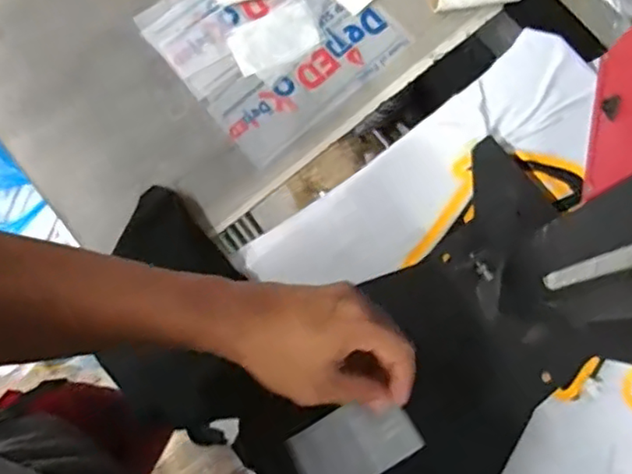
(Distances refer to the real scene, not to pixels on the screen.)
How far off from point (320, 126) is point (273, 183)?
82 millimetres

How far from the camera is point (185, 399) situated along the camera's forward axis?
60.6 cm

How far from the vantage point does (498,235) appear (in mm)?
613

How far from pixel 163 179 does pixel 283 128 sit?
0.141m

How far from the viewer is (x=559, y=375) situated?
23.73 inches

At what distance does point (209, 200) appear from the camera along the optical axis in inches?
25.65

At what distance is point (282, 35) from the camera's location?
68.1 centimetres

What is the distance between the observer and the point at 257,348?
1.262 ft

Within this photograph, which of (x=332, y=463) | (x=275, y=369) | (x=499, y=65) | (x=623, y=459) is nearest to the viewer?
(x=275, y=369)

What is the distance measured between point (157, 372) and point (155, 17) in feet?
1.290

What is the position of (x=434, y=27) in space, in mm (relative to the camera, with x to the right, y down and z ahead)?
(138, -243, 685)

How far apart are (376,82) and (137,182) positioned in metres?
0.286

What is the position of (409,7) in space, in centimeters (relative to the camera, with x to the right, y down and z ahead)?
(10.9, -26.8, 68.9)

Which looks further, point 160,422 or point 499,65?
point 499,65

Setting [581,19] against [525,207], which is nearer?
[525,207]

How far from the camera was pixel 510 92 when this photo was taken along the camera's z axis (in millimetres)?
671

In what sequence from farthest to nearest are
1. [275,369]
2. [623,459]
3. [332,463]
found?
[623,459]
[332,463]
[275,369]

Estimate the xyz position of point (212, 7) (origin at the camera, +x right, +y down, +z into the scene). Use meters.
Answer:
(-0.120, -0.266, 0.690)

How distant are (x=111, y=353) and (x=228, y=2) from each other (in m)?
0.405

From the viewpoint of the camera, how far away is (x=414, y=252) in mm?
635

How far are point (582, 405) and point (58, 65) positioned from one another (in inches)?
26.25

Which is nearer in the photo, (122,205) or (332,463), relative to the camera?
(332,463)

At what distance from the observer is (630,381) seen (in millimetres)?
613
